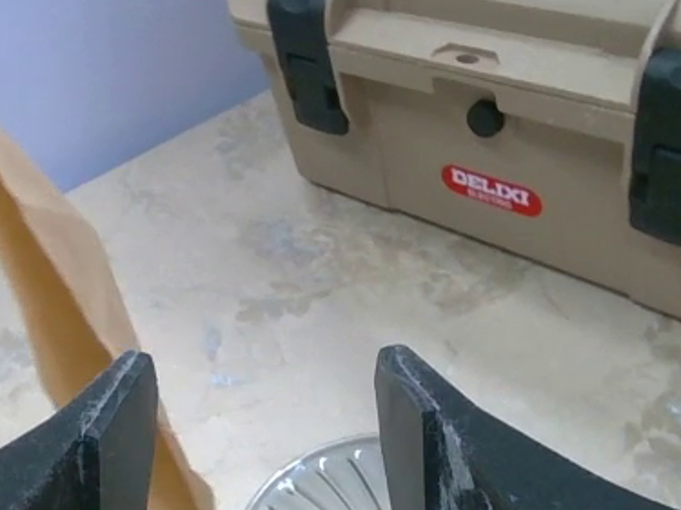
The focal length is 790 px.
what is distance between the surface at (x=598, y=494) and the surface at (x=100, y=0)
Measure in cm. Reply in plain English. The surface at (x=100, y=0) lies at a distance from the surface at (x=598, y=494) of about 72.5 cm.
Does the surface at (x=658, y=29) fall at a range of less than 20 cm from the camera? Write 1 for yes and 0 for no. 0
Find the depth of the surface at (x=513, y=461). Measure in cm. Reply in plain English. The camera sees the surface at (x=513, y=461) at a depth of 9.4 cm.
